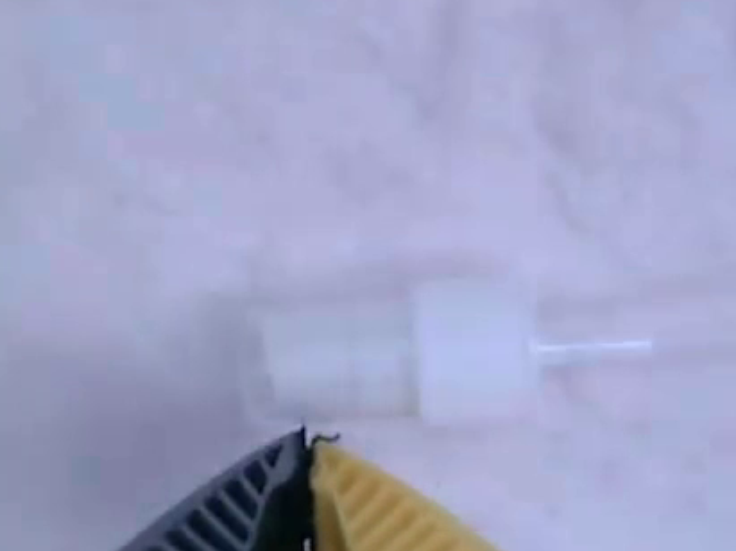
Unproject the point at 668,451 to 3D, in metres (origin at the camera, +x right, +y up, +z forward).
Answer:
(0.051, -0.030, 0.135)

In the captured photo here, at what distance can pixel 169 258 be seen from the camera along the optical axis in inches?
4.92

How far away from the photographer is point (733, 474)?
0.136 metres

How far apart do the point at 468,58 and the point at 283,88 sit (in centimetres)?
2.6

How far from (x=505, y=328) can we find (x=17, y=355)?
7.9 centimetres

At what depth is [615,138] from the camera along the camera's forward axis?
11.7 cm

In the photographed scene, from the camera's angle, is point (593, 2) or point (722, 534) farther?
point (722, 534)

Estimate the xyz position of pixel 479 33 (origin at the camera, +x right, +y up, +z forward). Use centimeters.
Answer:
(1.5, 3.3, 11.3)

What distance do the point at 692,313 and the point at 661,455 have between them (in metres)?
0.026

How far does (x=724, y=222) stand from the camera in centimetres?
12.1

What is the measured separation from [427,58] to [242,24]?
2.6 centimetres

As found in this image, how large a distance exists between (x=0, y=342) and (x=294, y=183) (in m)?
0.055

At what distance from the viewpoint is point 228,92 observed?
0.116 m

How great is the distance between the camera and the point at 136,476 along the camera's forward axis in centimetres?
13.9

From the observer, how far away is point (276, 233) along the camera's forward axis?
4.85 inches

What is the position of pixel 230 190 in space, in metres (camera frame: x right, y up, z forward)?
(-0.020, 0.013, 0.121)

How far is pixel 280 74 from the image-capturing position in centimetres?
11.5

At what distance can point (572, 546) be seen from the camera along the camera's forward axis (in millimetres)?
142
